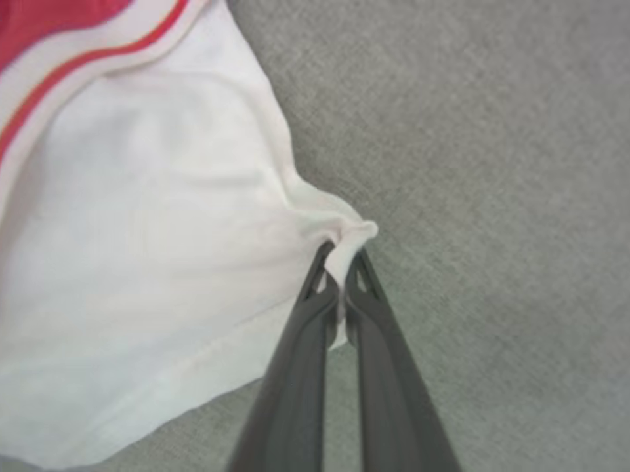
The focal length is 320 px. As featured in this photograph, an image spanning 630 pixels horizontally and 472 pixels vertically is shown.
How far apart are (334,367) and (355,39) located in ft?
0.377

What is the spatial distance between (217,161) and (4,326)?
3.54 inches

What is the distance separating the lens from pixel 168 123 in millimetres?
100

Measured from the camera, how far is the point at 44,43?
9.5 cm

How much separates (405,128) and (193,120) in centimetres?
6.9

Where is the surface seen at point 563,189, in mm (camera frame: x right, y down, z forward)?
(94, -18, 112)

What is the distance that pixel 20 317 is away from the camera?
0.107 metres

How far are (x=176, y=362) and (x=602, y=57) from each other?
0.634 ft

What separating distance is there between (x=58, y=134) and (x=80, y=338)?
0.216 ft

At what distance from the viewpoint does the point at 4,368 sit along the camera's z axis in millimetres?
108

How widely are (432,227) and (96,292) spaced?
0.378 feet

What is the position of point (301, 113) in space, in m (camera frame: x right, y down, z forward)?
(-0.004, -0.040, 0.104)

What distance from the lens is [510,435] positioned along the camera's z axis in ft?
0.415

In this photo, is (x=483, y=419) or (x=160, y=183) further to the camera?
(x=483, y=419)

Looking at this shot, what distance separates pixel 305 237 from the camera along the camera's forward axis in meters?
0.105

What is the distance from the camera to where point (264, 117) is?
102mm

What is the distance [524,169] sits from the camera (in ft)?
0.362

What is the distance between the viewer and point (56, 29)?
0.313 feet

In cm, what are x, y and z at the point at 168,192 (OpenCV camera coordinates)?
(-4.6, -1.4, 10.3)
